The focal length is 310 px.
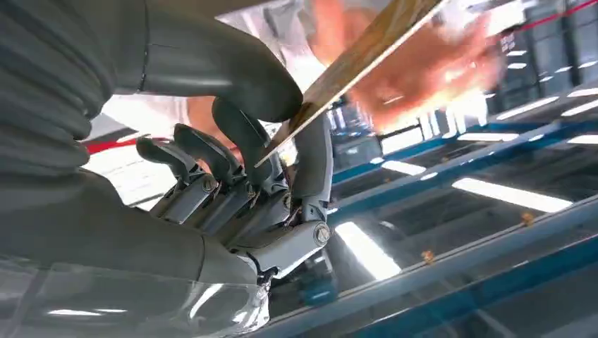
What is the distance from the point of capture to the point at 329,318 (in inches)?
93.77
